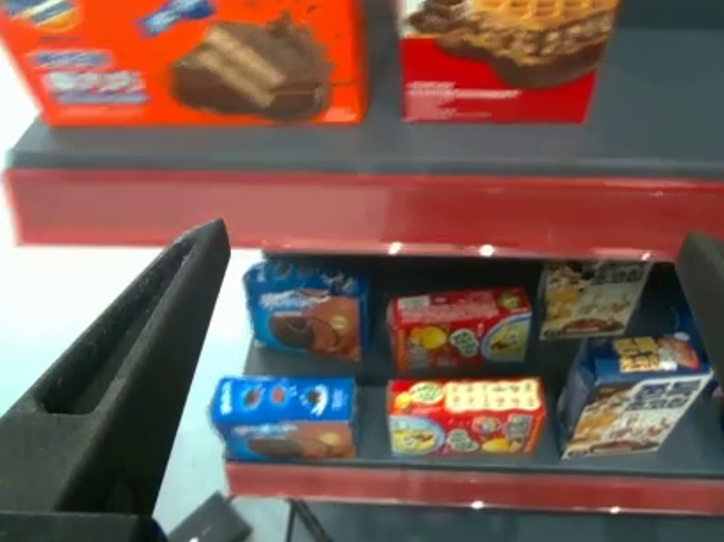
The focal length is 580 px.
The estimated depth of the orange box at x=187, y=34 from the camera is 0.271 meters.
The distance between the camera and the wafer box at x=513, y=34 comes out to 0.260 meters.
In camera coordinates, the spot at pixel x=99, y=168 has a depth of 0.303 meters.
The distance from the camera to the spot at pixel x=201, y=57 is 0.279 meters.
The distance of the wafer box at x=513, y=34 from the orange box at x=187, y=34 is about 0.147 meters.
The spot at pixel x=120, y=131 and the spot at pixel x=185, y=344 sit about 0.240 meters from each other.
